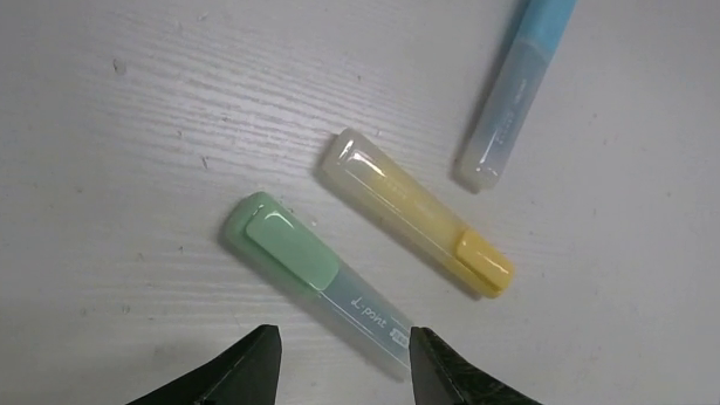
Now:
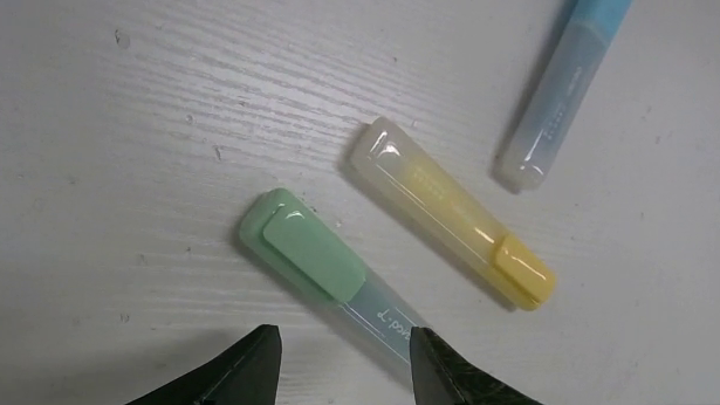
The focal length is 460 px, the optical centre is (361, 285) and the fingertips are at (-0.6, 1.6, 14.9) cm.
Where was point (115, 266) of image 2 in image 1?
[116, 263]
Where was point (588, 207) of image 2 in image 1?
[543, 205]
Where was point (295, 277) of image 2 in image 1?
[277, 271]
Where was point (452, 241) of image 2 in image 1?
[418, 237]
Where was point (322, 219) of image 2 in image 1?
[299, 219]
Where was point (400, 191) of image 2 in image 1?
[369, 193]
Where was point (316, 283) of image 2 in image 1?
[295, 275]
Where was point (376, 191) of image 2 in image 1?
[347, 193]
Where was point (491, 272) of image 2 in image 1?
[455, 264]
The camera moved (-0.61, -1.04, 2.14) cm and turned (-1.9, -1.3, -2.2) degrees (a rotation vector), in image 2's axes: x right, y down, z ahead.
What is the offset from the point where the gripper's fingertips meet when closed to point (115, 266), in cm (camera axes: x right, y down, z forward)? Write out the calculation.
Same point in image 1: (116, 263)
Lens distortion: small
With the camera's turn undone = (116, 263) rotated by (1.9, 1.3, 2.2) degrees = (130, 239)
Shift in y = 239 − 266 = -27 px
Pixels from centre = 239 − 285 = -46 px
Depth = (focal length × move down − pixels from centre × move ahead) ÷ shift = (460 × (-1.04) − (-46) × 2.14) ÷ (-27) = (-478.4 − (-98.44)) ÷ (-27) = -379.96 ÷ (-27) = 14.1 cm
Right of the camera = (x − centre x) × depth ÷ focal length = (115 − 361) × 14.1 ÷ 460 = -7.5 cm
Down from the camera = (y − centre y) × depth ÷ focal length = (266 − 285) × 14.1 ÷ 460 = -0.6 cm
From the fingertips = (right, down, depth) − fingertips = (-7.5, -0.6, 14.1) − (-0.6, 1.6, 14.9) = (-6.9, -2.2, -0.8) cm
Is that point where the fingertips would close? no
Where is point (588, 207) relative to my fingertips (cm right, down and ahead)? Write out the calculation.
Same point in image 1: (543, 205)
Lens distortion: small
With the camera's turn undone = (543, 205) rotated by (1.9, 1.3, 2.2) degrees = (560, 196)
Shift in x = 560 − 588 = -28 px
Pixels from centre = 560 − 361 = 199 px
Depth = (focal length × move right − pixels from centre × move ahead) ÷ shift = (460 × (-0.61) − 199 × 2.14) ÷ (-28) = (-280.6 − 425.86) ÷ (-28) = -706.46 ÷ (-28) = 25.2 cm
Right of the camera ≈ 12.6 cm
Down from the camera ≈ -4.3 cm
From the fingertips = (right, down, depth) − fingertips = (12.6, -4.3, 25.2) − (-0.6, 1.6, 14.9) = (13.2, -5.9, 10.3) cm
Is that point where the fingertips would close? no
